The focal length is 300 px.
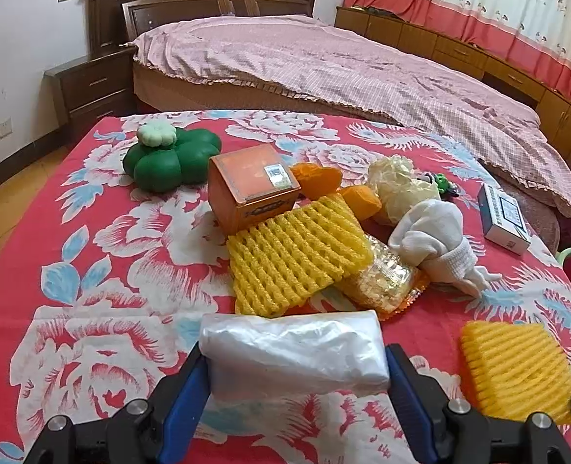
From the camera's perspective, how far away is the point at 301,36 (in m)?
1.55

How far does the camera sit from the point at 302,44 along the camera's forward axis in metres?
1.35

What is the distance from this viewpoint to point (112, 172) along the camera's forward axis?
266 mm

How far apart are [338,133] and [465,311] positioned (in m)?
0.27

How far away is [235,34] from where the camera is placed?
1.34 meters

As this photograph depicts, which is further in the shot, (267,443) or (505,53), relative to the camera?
(505,53)

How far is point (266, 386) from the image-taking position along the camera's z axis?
0.10 metres

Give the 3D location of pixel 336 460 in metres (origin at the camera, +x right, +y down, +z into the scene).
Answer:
(0.023, 0.107, 0.111)

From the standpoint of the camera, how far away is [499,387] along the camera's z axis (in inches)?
4.65

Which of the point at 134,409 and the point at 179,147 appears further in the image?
the point at 179,147

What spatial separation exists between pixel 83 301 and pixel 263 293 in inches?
4.78

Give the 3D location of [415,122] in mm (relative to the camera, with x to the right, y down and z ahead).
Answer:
(329, -294, 695)

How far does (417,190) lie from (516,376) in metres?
0.14

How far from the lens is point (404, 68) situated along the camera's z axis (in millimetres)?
1248

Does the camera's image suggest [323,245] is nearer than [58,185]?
Yes

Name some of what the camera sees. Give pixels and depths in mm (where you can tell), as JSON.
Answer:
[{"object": "clear crumpled plastic bag", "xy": [296, 354]}, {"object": "orange box", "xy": [253, 185], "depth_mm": 176}, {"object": "snack wrapper", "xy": [381, 276], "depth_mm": 177}, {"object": "pale foam net", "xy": [396, 181]}, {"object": "green cushion", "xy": [170, 160], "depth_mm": 235}, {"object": "white cloth", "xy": [434, 238], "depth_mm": 177}]

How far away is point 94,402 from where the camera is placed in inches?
4.60

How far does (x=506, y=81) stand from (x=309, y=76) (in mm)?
2437
